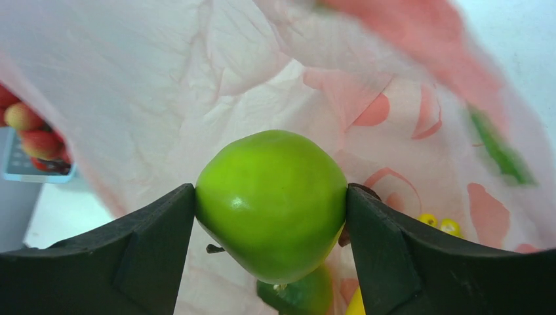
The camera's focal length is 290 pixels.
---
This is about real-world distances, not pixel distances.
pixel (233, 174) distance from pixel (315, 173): 4 centimeters
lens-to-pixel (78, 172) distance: 40 centimeters
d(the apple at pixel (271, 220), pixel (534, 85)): 28 centimeters
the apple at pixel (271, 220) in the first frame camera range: 12 centimeters
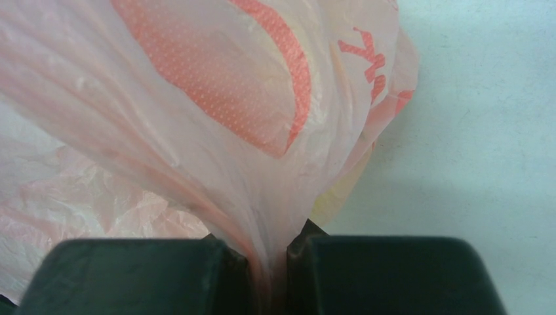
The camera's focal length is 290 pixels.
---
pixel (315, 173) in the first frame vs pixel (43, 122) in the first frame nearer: pixel (315, 173) in the first frame
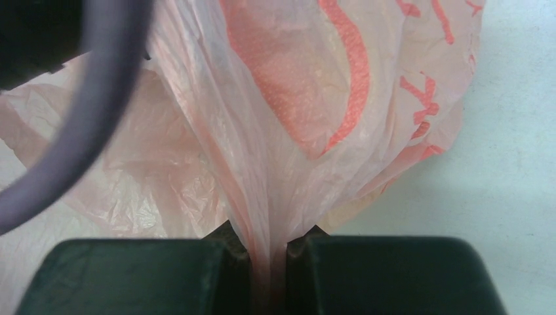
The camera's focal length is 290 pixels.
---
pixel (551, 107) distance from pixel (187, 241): 22 centimeters
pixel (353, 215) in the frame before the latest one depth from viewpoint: 20 centimeters
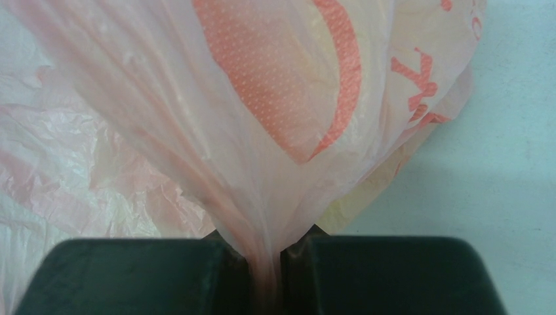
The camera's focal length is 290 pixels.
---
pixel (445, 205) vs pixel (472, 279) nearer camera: pixel (472, 279)
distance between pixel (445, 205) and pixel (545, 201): 5 centimeters
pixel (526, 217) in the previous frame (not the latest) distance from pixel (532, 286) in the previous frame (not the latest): 4 centimeters
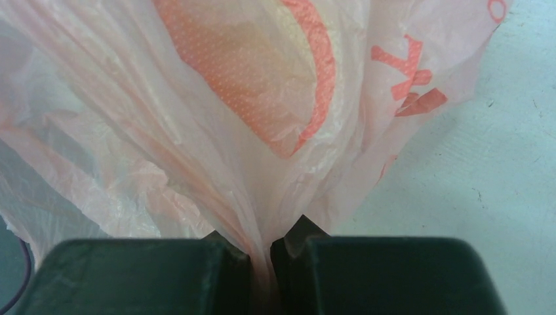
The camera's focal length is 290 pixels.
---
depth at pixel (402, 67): 22 centimeters
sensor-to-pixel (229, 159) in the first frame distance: 13 centimeters
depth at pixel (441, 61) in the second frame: 19 centimeters
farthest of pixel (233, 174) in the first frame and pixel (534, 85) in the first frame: pixel (534, 85) in the first frame
